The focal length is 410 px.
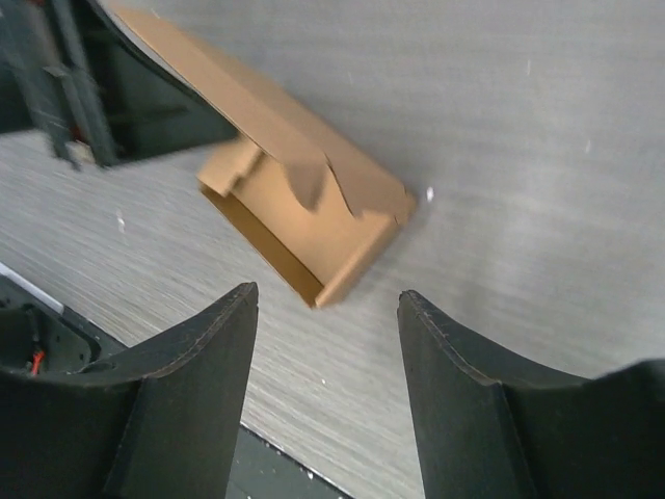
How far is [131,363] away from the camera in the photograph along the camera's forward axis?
7.9 cm

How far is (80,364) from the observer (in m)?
0.364

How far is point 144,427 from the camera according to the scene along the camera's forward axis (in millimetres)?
63

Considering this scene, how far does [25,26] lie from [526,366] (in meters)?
0.233

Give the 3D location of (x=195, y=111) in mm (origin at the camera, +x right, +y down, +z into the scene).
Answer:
(-81, -80, 237)

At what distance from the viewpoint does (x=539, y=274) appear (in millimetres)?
209

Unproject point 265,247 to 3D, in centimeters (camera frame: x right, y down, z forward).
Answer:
(-4.6, -0.1, 27.1)

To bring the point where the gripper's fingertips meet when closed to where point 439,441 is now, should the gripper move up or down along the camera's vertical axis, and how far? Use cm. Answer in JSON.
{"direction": "down", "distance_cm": 2.7}

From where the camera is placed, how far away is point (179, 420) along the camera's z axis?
0.077m

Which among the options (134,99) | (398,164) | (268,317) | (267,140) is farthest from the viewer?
(268,317)

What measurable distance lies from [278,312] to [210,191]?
10.1 cm

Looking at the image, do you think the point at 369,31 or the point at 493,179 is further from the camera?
the point at 369,31

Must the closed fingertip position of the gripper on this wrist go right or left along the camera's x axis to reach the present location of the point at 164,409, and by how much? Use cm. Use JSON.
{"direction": "left", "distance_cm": 2.7}

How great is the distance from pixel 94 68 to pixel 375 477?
10.69 inches

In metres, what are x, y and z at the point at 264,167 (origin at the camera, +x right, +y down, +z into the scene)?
(-0.050, -0.058, 0.293)

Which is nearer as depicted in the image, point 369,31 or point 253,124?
point 253,124

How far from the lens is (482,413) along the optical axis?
0.068 meters

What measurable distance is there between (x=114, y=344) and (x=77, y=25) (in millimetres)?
265

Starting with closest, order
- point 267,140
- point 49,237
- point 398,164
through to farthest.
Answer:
point 267,140
point 398,164
point 49,237

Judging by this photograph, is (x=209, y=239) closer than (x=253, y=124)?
No

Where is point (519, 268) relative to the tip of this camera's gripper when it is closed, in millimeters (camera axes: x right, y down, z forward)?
(100, -8, 64)

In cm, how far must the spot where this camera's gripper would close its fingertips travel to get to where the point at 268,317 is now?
14.5

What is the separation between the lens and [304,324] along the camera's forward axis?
27.1 cm

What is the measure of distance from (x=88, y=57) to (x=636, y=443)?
24.3 centimetres

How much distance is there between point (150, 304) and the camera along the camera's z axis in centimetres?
34.0

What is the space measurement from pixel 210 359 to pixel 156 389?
0.028 meters

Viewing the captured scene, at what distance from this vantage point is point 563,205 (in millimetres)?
206
